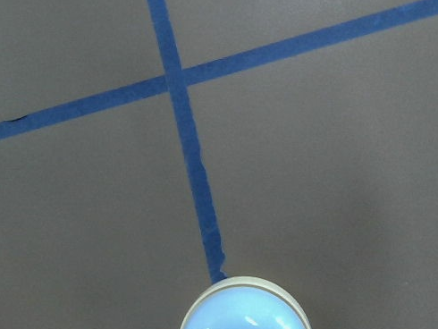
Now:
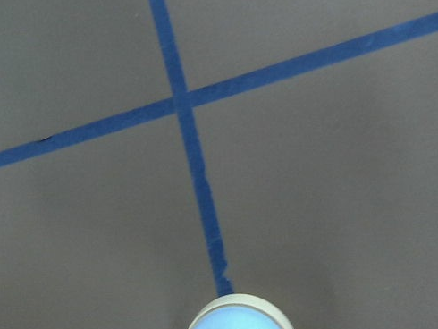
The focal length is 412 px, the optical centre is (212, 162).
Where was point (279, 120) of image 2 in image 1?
[281, 100]
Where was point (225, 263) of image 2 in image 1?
[223, 256]
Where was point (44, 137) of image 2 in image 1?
[18, 116]
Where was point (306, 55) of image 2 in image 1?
[310, 33]
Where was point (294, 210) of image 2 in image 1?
[298, 197]
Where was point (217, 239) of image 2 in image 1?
[212, 229]
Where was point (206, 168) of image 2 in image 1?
[201, 151]
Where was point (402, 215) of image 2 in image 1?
[414, 202]
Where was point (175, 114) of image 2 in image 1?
[167, 93]
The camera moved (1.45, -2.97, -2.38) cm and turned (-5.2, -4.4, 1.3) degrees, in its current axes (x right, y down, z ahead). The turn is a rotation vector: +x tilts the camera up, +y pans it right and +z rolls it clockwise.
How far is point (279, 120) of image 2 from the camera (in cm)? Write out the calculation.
In image 1: (281, 100)
Lens distortion: small
Corrected for the turn = (281, 100) rotated by (5.2, 4.4, -1.3) degrees = (314, 58)
Parallax in y = 58 − 120 = -62 px
Pixels from centre = 58 − 162 = -104 px
Depth = (focal length × move down − pixels from centre × move ahead) / parallax = (412 × (-2.97) − (-104) × (-2.38)) / (-62) = (-1223.64 − 247.52) / (-62) = -1471.16 / (-62) = 23.7 cm
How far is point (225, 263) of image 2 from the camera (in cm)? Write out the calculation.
In image 1: (223, 256)
Lens distortion: small
Corrected for the turn = (223, 256) rotated by (5.2, 4.4, -1.3) degrees = (256, 217)
Parallax in y = 217 − 263 = -46 px
Pixels from centre = 217 − 162 = 55 px
Depth = (focal length × move down − pixels from centre × move ahead) / parallax = (412 × (-2.97) − 55 × (-2.38)) / (-46) = (-1223.64 − (-130.9)) / (-46) = -1092.74 / (-46) = 23.8 cm
